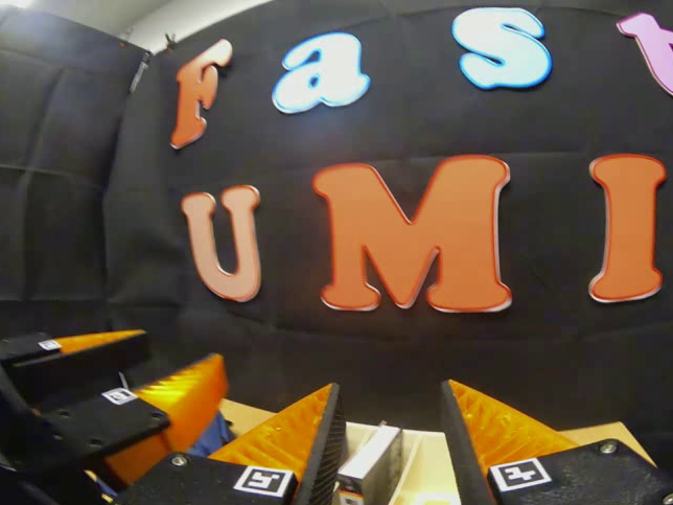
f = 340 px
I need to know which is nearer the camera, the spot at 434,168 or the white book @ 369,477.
the white book @ 369,477
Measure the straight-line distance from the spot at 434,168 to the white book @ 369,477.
53.0 cm
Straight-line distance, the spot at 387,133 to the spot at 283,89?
31.6 cm
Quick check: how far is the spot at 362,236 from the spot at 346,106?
30.6 cm
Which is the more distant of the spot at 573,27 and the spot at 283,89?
the spot at 283,89
